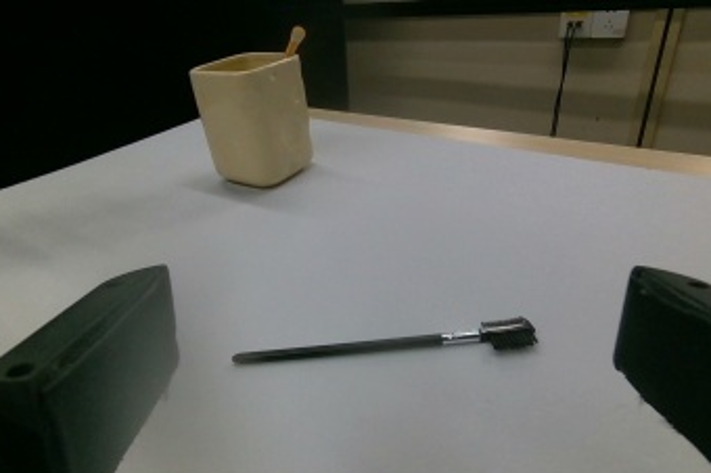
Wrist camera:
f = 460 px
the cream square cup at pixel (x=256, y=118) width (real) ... 0.10m
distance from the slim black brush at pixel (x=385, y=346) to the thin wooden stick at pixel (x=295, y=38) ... 0.31m
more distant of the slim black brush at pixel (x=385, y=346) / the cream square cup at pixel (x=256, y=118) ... the cream square cup
